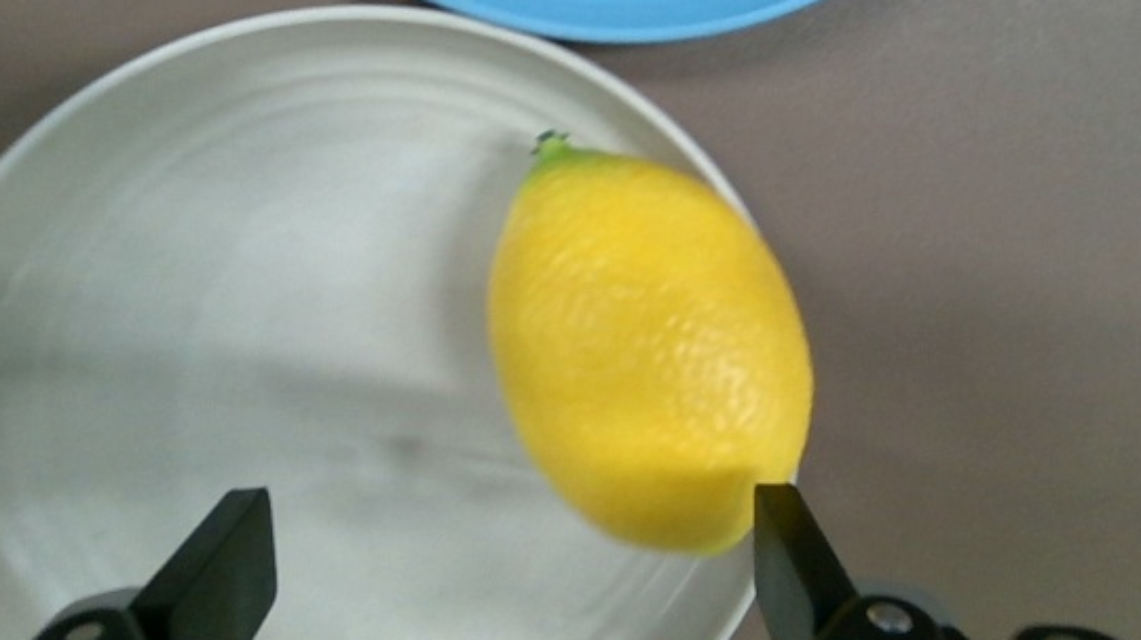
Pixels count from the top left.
More than 4.8 inches wide: is that true of the lemon? Return a boolean. Answer: False
What's the depth to the lemon? Use a full sentence. Answer: The range from the camera to the lemon is 6.1 inches.
